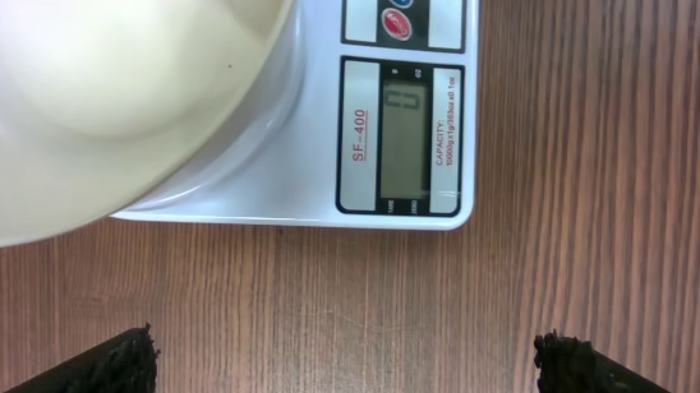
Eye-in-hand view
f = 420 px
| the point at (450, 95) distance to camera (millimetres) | 184 |
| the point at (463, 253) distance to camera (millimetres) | 198 |
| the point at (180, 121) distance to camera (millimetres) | 161 |
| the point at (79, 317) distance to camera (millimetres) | 200 |
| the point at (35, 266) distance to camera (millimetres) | 201 |
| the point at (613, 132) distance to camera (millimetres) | 199 |
